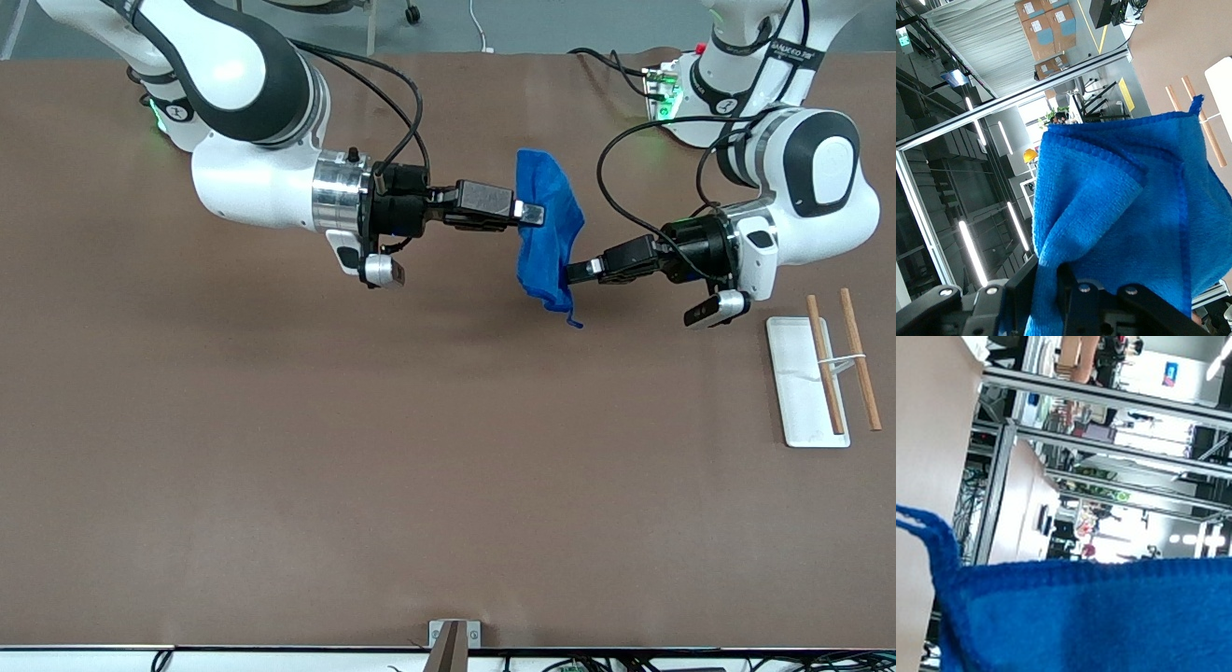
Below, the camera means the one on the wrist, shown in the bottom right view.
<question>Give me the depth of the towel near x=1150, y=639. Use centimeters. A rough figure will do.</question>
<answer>The towel near x=1150, y=639 sits about 18 centimeters away.</answer>
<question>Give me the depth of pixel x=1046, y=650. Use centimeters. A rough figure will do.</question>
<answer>Pixel x=1046, y=650 sits about 18 centimeters away.</answer>
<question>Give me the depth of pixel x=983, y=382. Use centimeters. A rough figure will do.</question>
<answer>Pixel x=983, y=382 sits about 153 centimeters away.</answer>
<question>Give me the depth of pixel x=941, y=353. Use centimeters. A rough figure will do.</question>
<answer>Pixel x=941, y=353 sits about 122 centimeters away.</answer>
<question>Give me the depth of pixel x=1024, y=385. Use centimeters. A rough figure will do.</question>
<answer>Pixel x=1024, y=385 sits about 149 centimeters away.</answer>
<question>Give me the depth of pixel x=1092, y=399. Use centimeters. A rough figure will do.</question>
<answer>Pixel x=1092, y=399 sits about 150 centimeters away.</answer>
